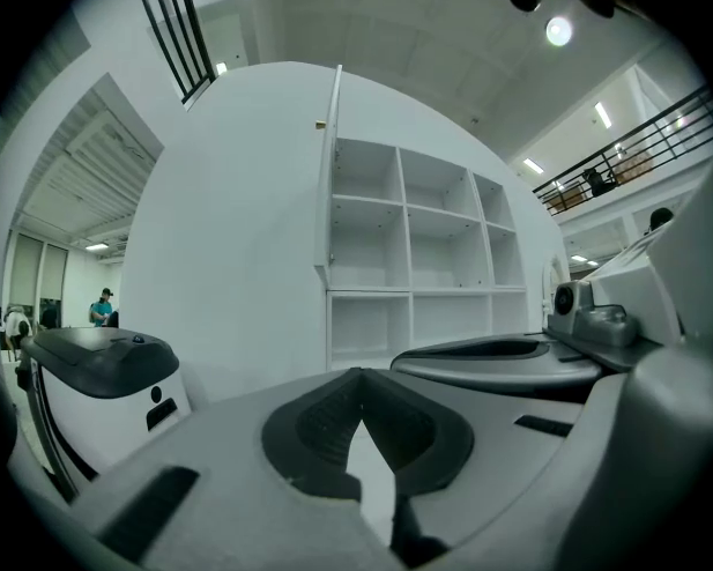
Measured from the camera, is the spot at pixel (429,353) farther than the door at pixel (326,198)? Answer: No.
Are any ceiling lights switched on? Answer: Yes, several are lit.
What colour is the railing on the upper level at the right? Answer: The railing is black.
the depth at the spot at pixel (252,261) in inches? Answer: 28.3 inches.
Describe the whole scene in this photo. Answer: A wide fisheye view shows a bright indoor space with a white wall and an empty set of cubby shelves. Grey and black gripper parts fill the foreground. An upper level with a railing is visible on the right, and a person stands in the background on the left.
